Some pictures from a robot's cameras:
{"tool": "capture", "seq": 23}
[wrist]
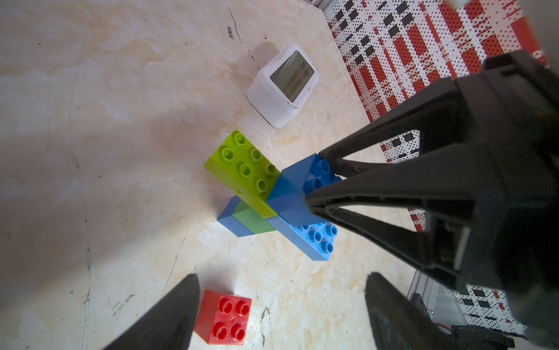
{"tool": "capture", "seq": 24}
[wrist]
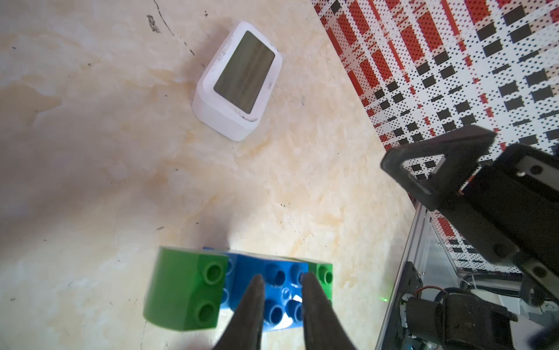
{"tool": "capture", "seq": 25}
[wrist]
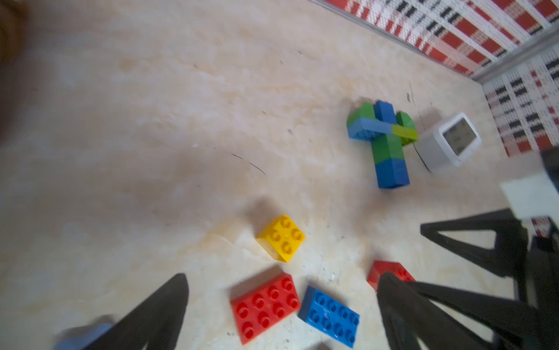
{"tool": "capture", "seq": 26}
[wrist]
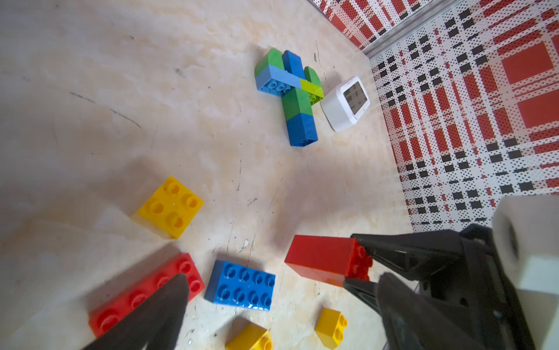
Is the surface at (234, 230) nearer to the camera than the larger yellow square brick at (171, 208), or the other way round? The larger yellow square brick at (171, 208).
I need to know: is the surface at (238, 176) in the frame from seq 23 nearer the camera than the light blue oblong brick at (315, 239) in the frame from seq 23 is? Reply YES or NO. YES.
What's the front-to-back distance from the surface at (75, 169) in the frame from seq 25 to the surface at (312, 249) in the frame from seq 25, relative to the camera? About 68 mm.
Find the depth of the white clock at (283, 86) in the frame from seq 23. About 283 mm.
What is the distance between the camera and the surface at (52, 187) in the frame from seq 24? About 157 mm.
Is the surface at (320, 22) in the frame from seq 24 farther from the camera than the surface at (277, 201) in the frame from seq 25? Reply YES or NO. YES.
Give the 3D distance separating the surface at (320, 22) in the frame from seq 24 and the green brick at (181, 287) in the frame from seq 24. About 545 mm.
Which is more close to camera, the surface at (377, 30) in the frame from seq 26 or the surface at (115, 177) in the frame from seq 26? The surface at (115, 177) in the frame from seq 26.
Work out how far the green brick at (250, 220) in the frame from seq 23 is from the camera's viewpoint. About 182 mm.
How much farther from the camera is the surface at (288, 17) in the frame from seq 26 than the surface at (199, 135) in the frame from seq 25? 163 mm.
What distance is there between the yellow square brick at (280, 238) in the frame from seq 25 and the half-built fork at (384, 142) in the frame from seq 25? About 232 mm.
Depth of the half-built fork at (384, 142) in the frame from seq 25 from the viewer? About 313 mm.
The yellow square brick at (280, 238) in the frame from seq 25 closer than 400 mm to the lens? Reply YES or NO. YES.
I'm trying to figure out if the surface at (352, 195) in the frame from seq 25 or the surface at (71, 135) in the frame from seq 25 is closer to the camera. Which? The surface at (71, 135) in the frame from seq 25.
